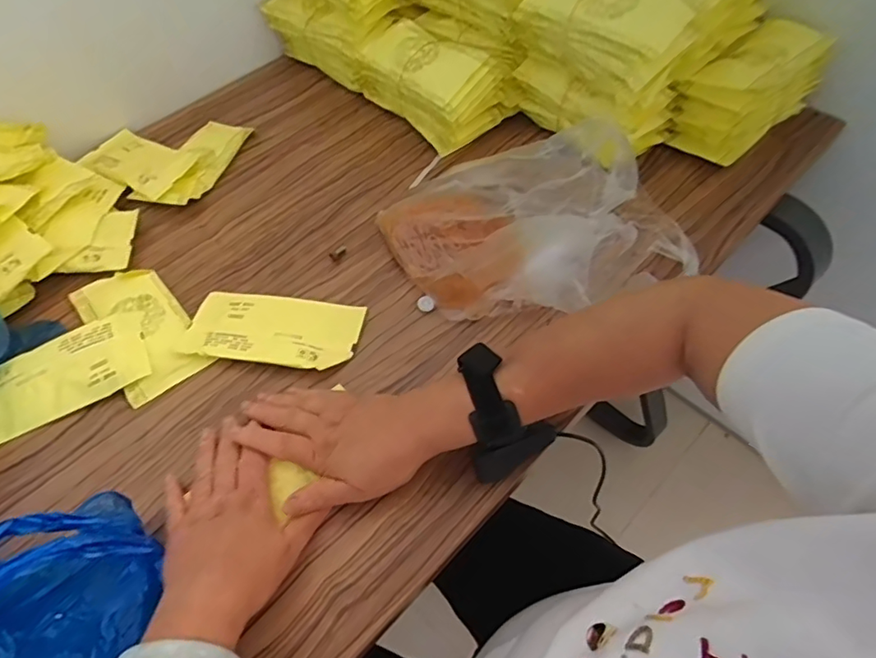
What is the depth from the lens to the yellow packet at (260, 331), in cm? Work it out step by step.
Edges: (192, 319), (358, 339)
Physical size across the view ≈ 16.7 cm
Apparent size = √((358 − 192)² + (339 − 319)²) = 167 px
Focal length ≈ 540 px
Depth = focal length × physical size / apparent size = 540 × 16.7 / 167 = 54.0 cm
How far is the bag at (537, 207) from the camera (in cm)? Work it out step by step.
Edges: (409, 278), (645, 194)
Physical size across the view ≈ 25.8 cm
Apparent size = √((645 − 409)² + (278 − 194)²) = 251 px
Depth = focal length × physical size / apparent size = 540 × 25.8 / 251 = 55.5 cm
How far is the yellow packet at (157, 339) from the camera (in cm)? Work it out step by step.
Edges: (103, 278), (169, 389)
Physical size across the view ≈ 13.2 cm
Apparent size = √((169 − 103)² + (389 − 278)²) = 129 px
Depth = focal length × physical size / apparent size = 540 × 13.2 / 129 = 55.3 cm
